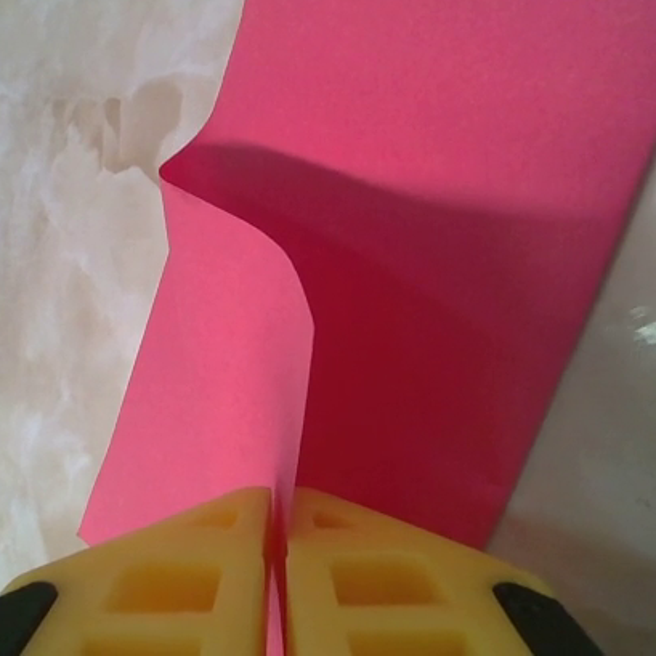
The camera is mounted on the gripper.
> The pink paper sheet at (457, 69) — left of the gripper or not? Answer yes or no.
no
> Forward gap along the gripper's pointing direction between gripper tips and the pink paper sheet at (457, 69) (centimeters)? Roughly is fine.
about 3 cm
